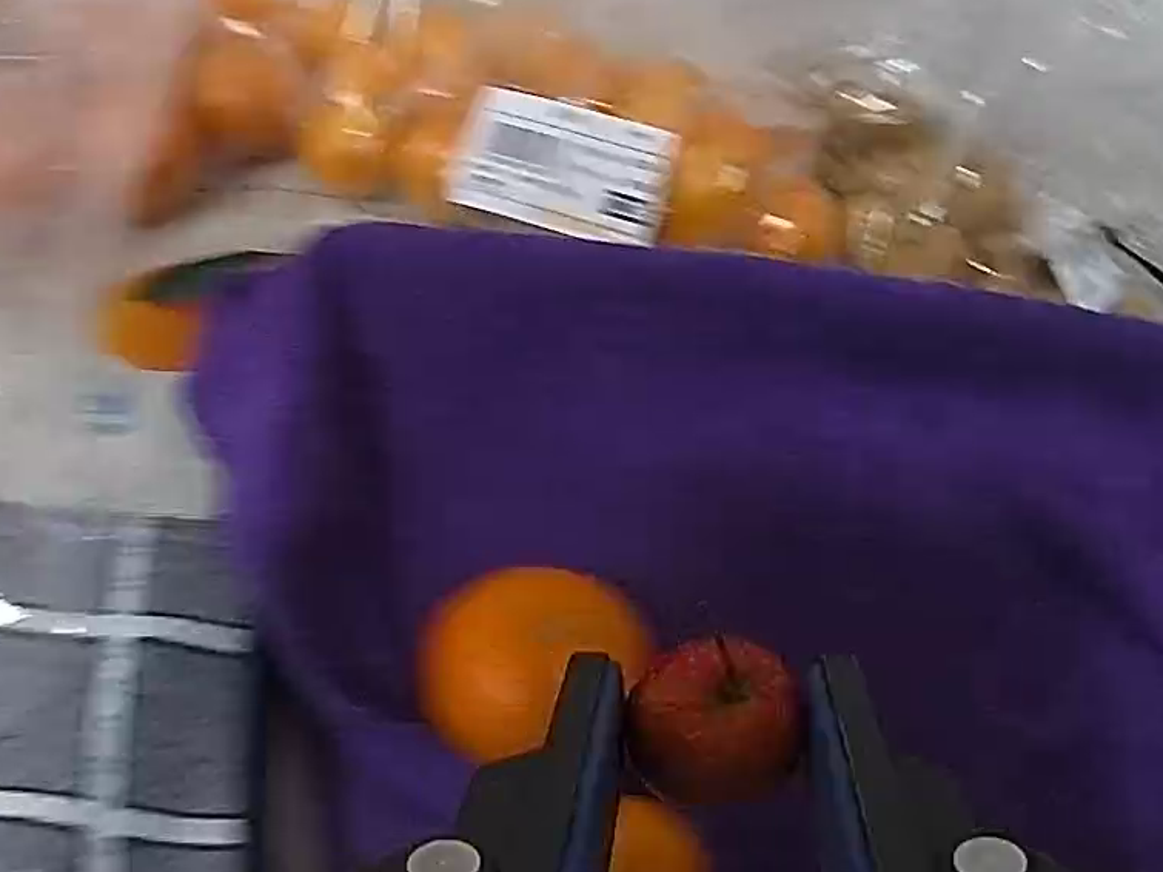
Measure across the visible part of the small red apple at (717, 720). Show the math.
Actual size ≈ 2.1 cm
Edges: (717, 638), (717, 803)
Size in pixels = 803 - 638 = 165 px
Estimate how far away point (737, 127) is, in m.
0.288
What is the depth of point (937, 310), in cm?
24.9
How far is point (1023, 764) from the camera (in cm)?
20.2
